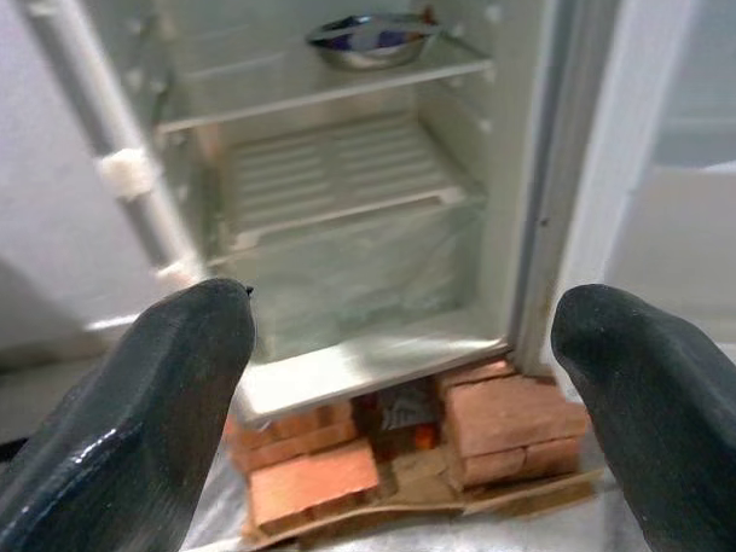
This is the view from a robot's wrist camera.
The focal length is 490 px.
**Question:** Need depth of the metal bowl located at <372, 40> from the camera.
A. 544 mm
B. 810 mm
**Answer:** A.

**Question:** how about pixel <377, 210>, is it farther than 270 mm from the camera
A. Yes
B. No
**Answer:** A.

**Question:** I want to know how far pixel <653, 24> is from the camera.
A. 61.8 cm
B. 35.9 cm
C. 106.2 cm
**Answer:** B.

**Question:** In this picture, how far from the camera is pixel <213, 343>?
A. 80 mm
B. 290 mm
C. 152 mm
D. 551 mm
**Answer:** A.

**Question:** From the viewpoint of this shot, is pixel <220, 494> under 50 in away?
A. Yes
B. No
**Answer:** A.

